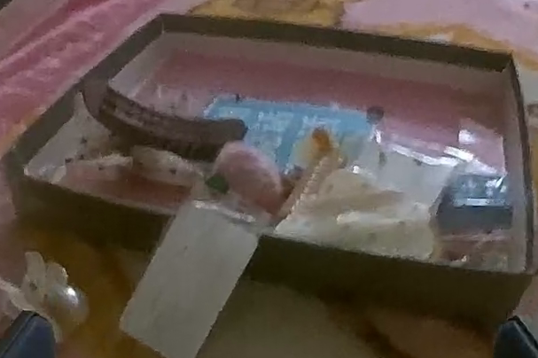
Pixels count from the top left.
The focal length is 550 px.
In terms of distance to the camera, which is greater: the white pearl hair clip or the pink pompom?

The pink pompom.

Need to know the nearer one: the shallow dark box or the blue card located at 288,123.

The shallow dark box.

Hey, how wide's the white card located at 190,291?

About 4.0 centimetres.

